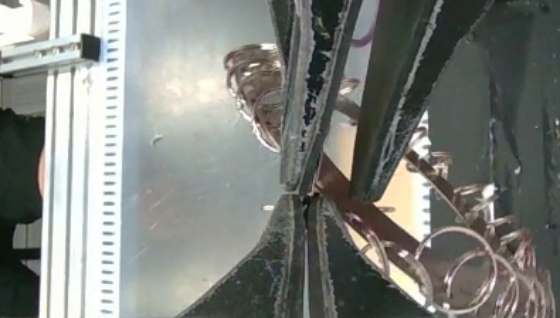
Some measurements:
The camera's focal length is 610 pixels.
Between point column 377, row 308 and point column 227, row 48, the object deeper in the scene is point column 227, row 48.
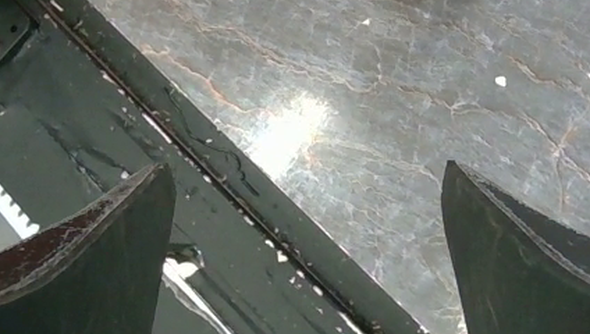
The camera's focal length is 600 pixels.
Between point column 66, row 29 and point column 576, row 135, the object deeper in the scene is point column 66, row 29.
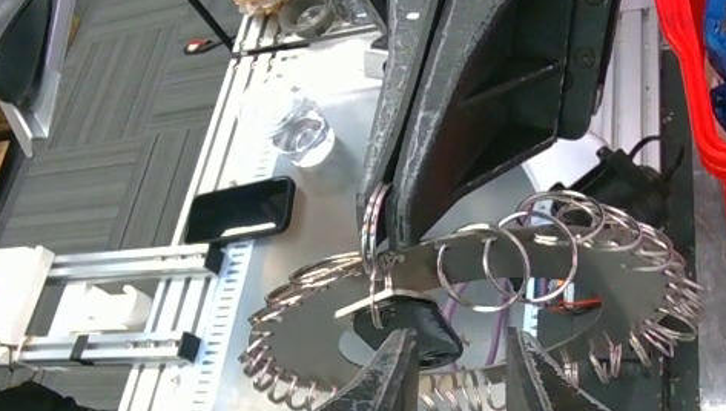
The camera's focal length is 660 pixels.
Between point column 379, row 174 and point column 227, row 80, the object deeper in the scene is point column 227, row 80.
